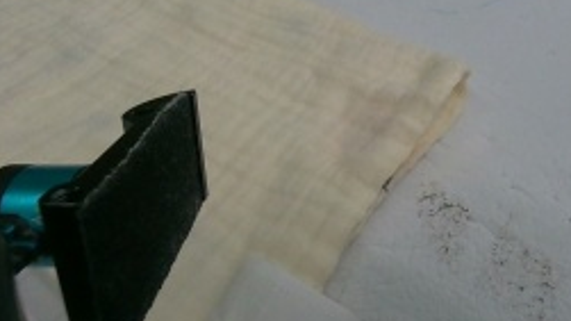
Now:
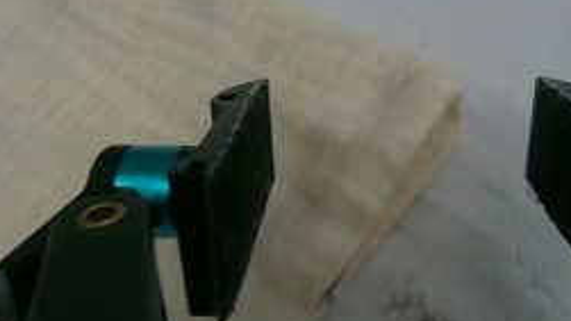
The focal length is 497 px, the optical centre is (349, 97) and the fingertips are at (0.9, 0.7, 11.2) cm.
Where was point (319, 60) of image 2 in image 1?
[379, 54]
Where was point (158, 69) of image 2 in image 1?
[262, 60]
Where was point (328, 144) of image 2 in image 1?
[388, 100]
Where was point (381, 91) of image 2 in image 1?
[419, 74]
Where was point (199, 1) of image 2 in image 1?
[291, 21]
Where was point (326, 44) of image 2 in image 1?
[382, 46]
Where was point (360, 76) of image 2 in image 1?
[405, 65]
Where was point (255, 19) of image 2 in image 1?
[333, 32]
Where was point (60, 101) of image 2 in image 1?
[190, 77]
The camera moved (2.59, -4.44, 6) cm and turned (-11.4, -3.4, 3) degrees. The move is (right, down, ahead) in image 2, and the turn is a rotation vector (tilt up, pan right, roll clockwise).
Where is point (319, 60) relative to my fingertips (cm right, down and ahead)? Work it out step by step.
Same point in image 1: (379, 54)
Lens distortion: small
Without the rotation = (379, 54) rotated by (11.4, 3.4, -3) degrees = (405, -52)
Shift in y = -52 - 60 = -112 px
Pixels from centre = -52 - 97 = -149 px
Depth = (focal length * move down - pixels from centre * move ahead) / shift = (497 * (-4.44) - (-149) * 6) / (-112) = (-2206.68 - (-894)) / (-112) = -1312.68 / (-112) = 11.7 cm
Right of the camera = (x - centre x) * depth / focal length = (319 - 349) * 11.7 / 497 = -0.7 cm
Down from the camera = (y - centre y) * depth / focal length = (60 - 97) * 11.7 / 497 = -0.9 cm
Offset = (right, down, depth) - fingertips = (-0.7, -0.9, 11.7) - (0.9, 0.7, 11.2) = (-1.6, -1.6, 0.5) cm
Is that point where the fingertips would close? maybe
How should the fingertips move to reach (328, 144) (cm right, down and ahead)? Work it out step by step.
Same point in image 1: (388, 100)
Lens distortion: small
Without the rotation = (388, 100) rotated by (11.4, 3.4, -3) degrees = (416, -3)
Shift in y = -3 - 144 = -147 px
Pixels from centre = -3 - 97 = -100 px
Depth = (focal length * move down - pixels from centre * move ahead) / shift = (497 * (-4.44) - (-100) * 6) / (-147) = (-2206.68 - (-600)) / (-147) = -1606.68 / (-147) = 10.9 cm
Right of the camera = (x - centre x) * depth / focal length = (328 - 349) * 10.9 / 497 = -0.5 cm
Down from the camera = (y - centre y) * depth / focal length = (144 - 97) * 10.9 / 497 = 1.0 cm
Offset = (right, down, depth) - fingertips = (-0.5, 1.0, 10.9) - (0.9, 0.7, 11.2) = (-1.4, 0.3, -0.3) cm
Is that point where the fingertips would close? yes
